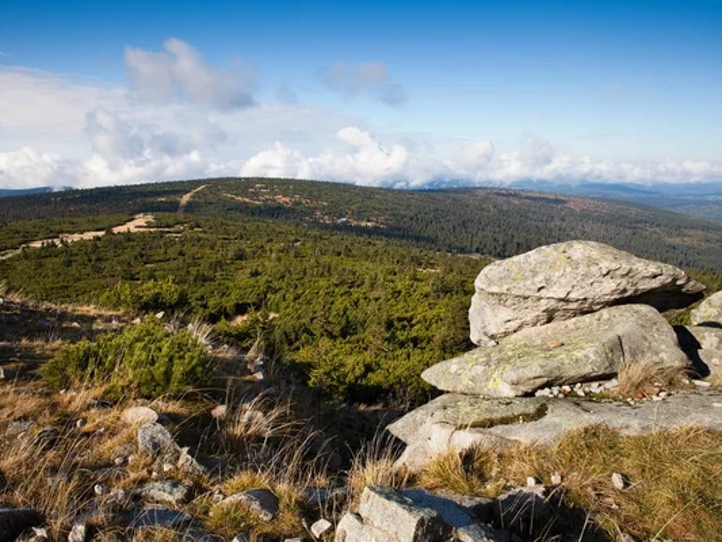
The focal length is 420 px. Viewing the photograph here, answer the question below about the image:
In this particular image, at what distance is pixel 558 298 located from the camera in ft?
29.6

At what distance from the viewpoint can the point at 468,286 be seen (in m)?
54.3

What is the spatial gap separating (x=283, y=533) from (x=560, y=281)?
7561 millimetres

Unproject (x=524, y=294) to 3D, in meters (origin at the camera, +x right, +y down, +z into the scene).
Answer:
(3.58, 0.53, 9.37)

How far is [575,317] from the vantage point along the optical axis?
928 cm

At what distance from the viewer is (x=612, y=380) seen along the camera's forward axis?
732cm

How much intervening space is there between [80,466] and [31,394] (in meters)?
2.06

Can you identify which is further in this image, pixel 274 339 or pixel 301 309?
pixel 301 309

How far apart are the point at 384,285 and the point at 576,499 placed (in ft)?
177

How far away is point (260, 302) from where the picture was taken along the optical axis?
165ft

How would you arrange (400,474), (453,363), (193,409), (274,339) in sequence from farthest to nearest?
(274,339) → (453,363) → (193,409) → (400,474)

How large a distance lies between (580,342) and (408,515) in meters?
6.14

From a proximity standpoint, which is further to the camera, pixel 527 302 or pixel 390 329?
pixel 390 329

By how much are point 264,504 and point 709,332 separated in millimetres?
8833

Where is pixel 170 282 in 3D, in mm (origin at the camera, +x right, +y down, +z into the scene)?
(-10157, 630, 21929)

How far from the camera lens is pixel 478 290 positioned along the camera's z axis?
10637mm

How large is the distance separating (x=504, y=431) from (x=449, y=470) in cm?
157

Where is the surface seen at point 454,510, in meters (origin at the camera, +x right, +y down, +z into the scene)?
(0.73, 1.88, 3.33)

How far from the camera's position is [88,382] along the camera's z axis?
19.3 ft

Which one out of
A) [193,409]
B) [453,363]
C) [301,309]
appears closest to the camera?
[193,409]

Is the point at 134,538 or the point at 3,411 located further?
the point at 3,411

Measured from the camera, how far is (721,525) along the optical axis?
154 inches

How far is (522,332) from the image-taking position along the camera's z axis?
971cm
